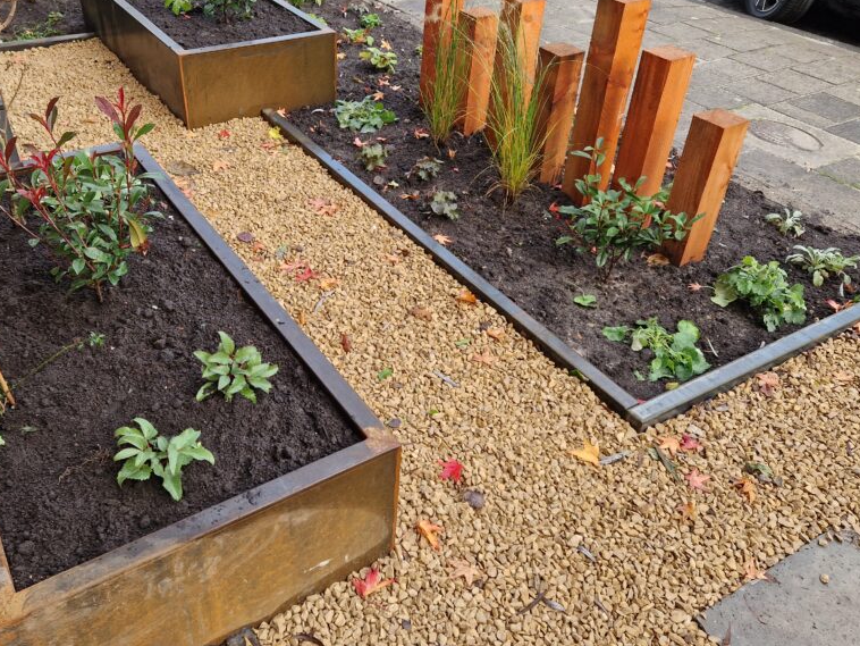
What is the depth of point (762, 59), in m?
4.57
